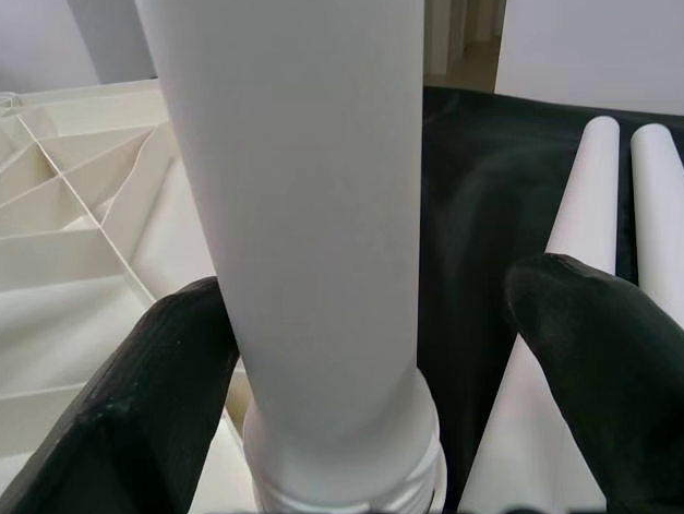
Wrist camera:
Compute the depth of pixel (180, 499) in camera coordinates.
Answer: 6.8 cm.
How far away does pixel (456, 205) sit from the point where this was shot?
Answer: 34.4 cm.
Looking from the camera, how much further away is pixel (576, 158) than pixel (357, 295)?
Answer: 26.5 cm.
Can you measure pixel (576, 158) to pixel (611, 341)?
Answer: 31.1 cm.
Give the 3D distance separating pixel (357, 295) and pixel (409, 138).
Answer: 2.4 cm.
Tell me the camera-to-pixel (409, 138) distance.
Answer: 6.1 cm.
